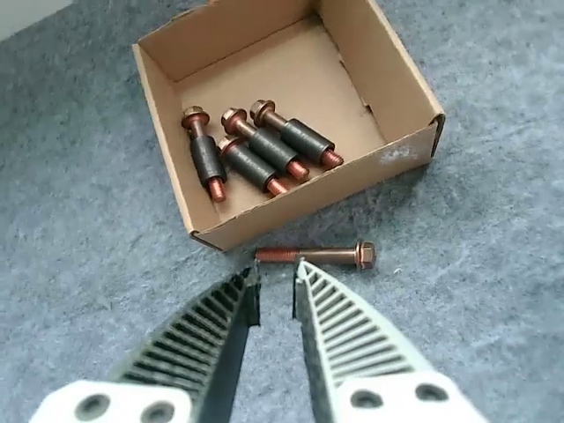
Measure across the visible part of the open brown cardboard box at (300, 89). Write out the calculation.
Physical size ~ 15.3 cm
Opposite edges: (161, 149), (402, 46)
Apparent size = sqrt((402 - 161)**2 + (149 - 46)**2) = 262 px
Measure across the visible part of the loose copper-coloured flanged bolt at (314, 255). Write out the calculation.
Physical size ~ 7.8 cm
Opposite edges: (254, 255), (375, 255)
Apparent size = 375 - 254 = 121 px
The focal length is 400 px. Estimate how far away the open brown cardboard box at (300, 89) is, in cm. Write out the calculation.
Distance from the camera = focal length * physical size / apparent size = 400 * 15.3 / 262 = 23.4 cm
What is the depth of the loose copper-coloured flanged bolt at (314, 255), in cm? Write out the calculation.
Distance from the camera = focal length * physical size / apparent size = 400 * 7.8 / 121 = 25.8 cm
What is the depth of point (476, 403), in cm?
21.0
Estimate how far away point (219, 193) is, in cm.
27.0
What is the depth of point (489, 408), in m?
0.208
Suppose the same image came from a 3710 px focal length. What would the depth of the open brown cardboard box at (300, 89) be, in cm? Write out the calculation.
Distance from the camera = focal length * physical size / apparent size = 3710 * 15.3 / 262 = 216.7 cm
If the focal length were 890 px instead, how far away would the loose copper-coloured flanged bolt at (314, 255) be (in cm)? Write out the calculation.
Distance from the camera = focal length * physical size / apparent size = 890 * 7.8 / 121 = 57.4 cm
